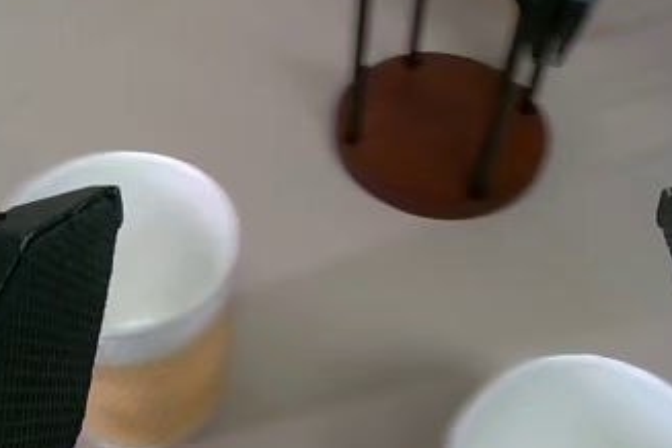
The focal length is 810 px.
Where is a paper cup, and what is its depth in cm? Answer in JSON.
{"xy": [163, 352], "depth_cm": 22.5}
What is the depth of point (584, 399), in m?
0.22
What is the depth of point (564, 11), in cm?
33.9
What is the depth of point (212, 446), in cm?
27.4
